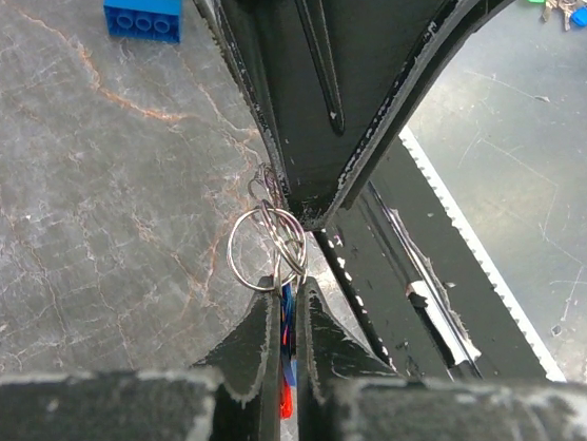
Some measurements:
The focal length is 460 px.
Operator: Check whether the distance from the camera to point [561, 43] exceeds 90cm. Answer yes or no.
Robot: no
Operator: Next: point [114, 290] or point [582, 25], which is closer to the camera?
Robot: point [114, 290]
Operator: Give me the range from the camera to point [546, 372]. (Unit: cm)
Robot: 34.8
Operator: Ranking point [12, 266] and point [58, 99] by distance from the camera, which comes out farther?
Robot: point [58, 99]
